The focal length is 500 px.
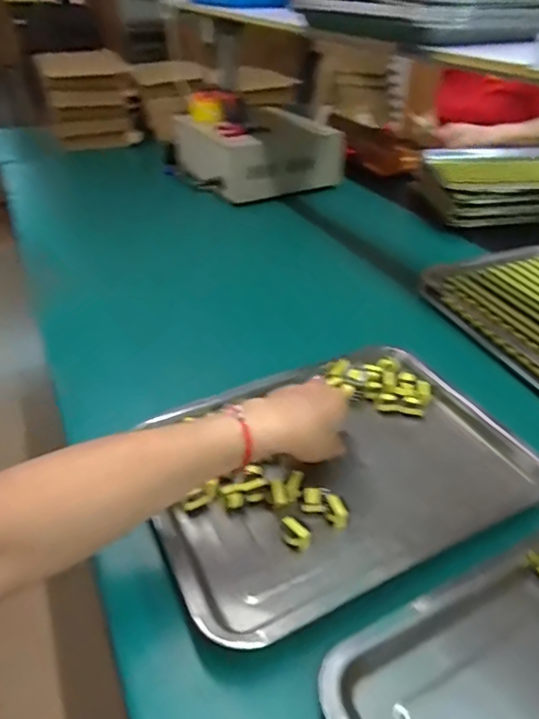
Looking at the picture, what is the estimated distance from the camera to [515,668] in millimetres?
378

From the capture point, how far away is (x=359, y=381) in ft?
2.028

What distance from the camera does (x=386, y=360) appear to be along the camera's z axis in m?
0.652

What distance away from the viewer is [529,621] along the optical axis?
40.2 cm

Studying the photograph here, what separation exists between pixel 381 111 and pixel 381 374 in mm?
1757

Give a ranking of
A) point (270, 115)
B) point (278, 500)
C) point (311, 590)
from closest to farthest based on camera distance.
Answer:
point (311, 590) → point (278, 500) → point (270, 115)

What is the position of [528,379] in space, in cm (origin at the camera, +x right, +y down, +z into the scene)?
(35.0, 2.7, 66.7)

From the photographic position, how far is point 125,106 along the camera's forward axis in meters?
1.517

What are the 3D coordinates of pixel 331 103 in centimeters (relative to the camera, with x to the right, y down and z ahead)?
(23.5, -95.9, 188.4)

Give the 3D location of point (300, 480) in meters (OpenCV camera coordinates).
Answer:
(0.031, 0.119, 0.493)

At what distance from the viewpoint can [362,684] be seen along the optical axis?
35.8 centimetres

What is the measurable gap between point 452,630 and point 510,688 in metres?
0.053

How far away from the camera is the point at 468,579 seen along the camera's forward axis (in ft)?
1.368

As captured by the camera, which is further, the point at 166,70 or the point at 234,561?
the point at 166,70

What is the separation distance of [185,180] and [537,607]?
4.038 feet

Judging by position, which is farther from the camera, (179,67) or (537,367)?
(179,67)

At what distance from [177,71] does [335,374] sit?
1.291 m

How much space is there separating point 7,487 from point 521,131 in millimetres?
1511

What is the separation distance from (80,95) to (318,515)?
1389mm

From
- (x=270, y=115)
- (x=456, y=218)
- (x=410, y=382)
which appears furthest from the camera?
(x=270, y=115)

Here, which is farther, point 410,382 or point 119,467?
point 410,382

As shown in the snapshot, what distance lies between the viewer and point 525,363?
0.663 metres

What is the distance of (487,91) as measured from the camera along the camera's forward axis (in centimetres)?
138.7
